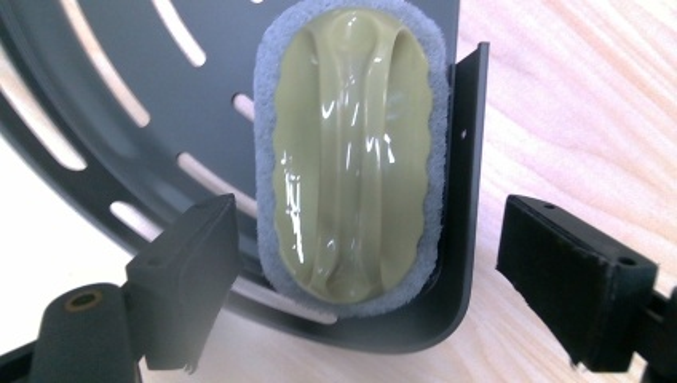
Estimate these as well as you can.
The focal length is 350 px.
Input: what depth is the scrubber @ (356, 150) at
Tell me briefly.
Output: From where the picture was taken, the scrubber @ (356, 150) is about 0.121 m away.
Input: How far is pixel (602, 43) beyond pixel (388, 229) as seen from the camera? Tell me briefly.
Output: From the viewpoint, pixel (602, 43) is farther than pixel (388, 229) by approximately 0.025 m.
Input: what is distance between pixel (574, 203) and the scrubber @ (356, 150)
Tell me briefly.
Output: Between pixel (574, 203) and the scrubber @ (356, 150), the distance is 0.124 m.
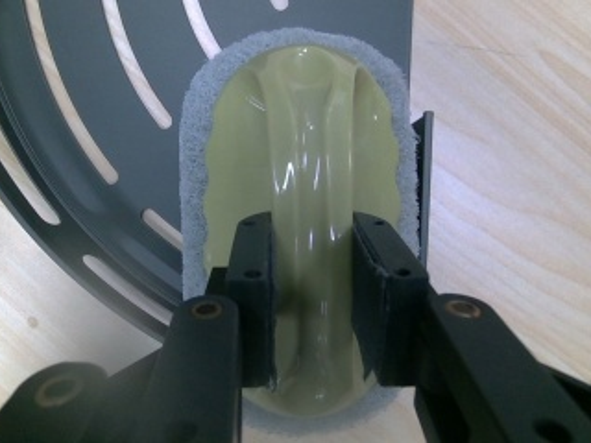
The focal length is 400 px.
Input: what depth is the tray @ (23, 83) at
Tell me briefly.
Output: From where the picture was taken, the tray @ (23, 83) is about 0.197 m away.
Input: How far is pixel (220, 253) beyond pixel (427, 299) as seen from the camera? Tell me briefly.
Output: From the viewpoint, pixel (220, 253) is farther than pixel (427, 299) by approximately 0.039 m.
Input: what is distance between the raised handle ridge @ (313, 213) and the tray @ (23, 83)
Tell me briefly.
Output: Between the raised handle ridge @ (313, 213) and the tray @ (23, 83), the distance is 0.190 m.
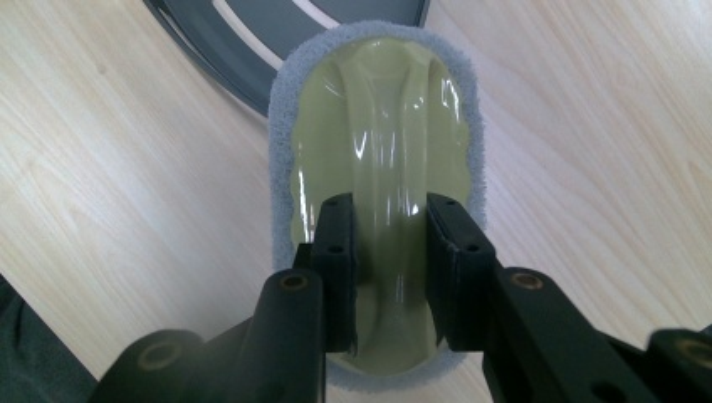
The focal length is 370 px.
Input: what depth is the scrubber @ (378, 151) at
Tell me briefly.
Output: From where the picture was taken, the scrubber @ (378, 151) is about 0.093 m away.
Input: what is distance between the scrubber @ (378, 151) and pixel (630, 173)
Tell me briefly.
Output: Between the scrubber @ (378, 151) and pixel (630, 173), the distance is 0.242 m.
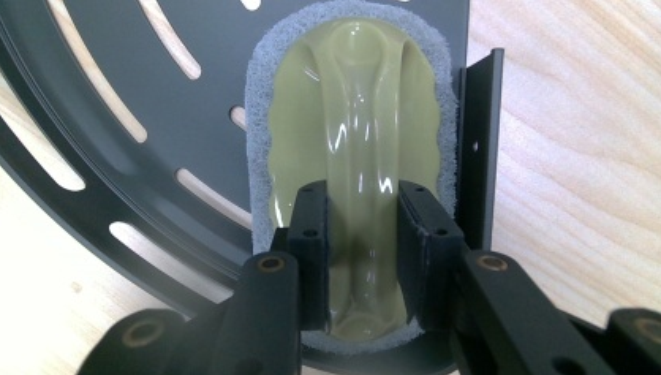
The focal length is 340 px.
Input: what depth is the tray @ (154, 76) at
Tell me briefly.
Output: From where the picture was taken, the tray @ (154, 76) is about 0.159 m away.
Input: what is distance between the tray @ (154, 76) and the upright lip @ (479, 147)
Tell me briefly.
Output: Between the tray @ (154, 76) and the upright lip @ (479, 147), the distance is 0.145 m.
